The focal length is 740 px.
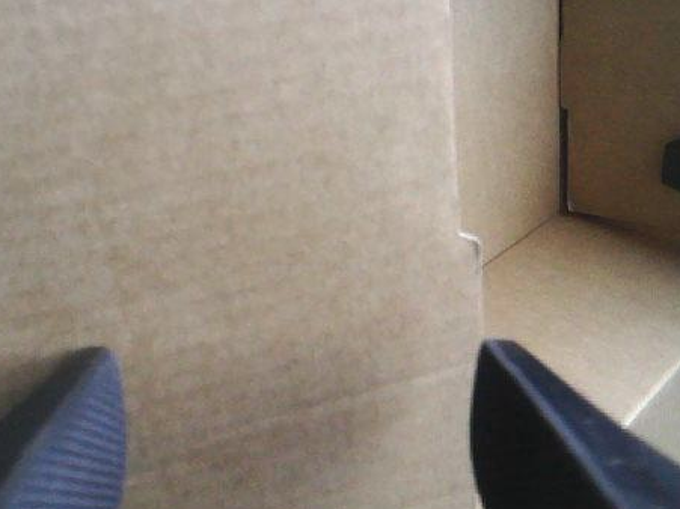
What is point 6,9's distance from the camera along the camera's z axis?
9.3cm

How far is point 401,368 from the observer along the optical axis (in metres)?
0.138

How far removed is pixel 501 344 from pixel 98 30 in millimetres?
75

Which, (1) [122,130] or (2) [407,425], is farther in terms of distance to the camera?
(2) [407,425]

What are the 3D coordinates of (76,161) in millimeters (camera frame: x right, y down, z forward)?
(-37, -13, 103)

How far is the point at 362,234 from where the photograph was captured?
0.125 meters

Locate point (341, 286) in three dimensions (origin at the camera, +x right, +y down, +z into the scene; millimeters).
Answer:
(0, 5, 127)

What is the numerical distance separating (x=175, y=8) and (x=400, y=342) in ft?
0.228

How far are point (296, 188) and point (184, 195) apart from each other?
1.8 cm

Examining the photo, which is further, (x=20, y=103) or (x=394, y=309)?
(x=394, y=309)

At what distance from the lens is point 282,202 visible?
117mm

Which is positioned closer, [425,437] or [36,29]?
[36,29]

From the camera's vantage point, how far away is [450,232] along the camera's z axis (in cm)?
13.1

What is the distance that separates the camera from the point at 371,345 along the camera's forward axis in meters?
0.133

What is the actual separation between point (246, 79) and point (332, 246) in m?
0.032

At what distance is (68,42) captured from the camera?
0.097m

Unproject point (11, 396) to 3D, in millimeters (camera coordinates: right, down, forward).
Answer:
(-50, 21, 112)

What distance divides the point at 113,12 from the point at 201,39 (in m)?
0.012

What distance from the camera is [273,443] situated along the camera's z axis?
0.133 metres

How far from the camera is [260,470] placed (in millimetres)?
134
